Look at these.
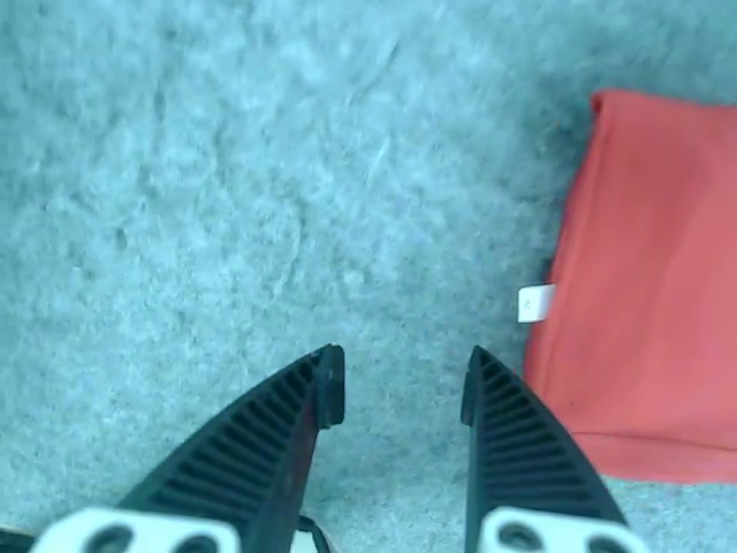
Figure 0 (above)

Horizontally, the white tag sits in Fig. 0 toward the right.
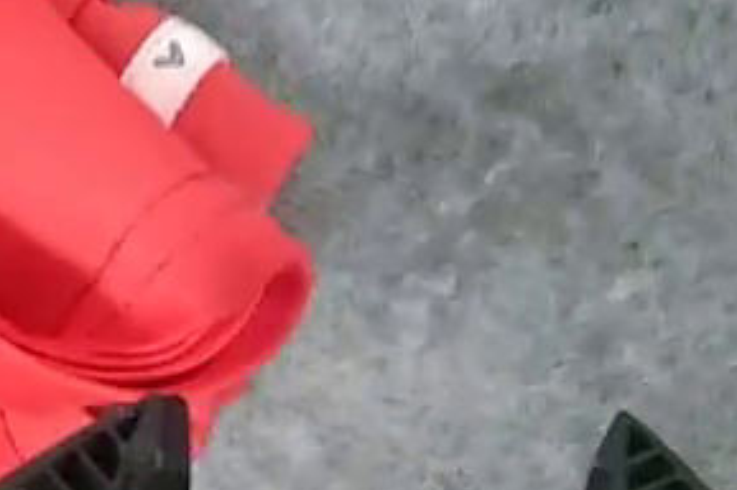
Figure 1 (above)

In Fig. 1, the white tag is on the left.
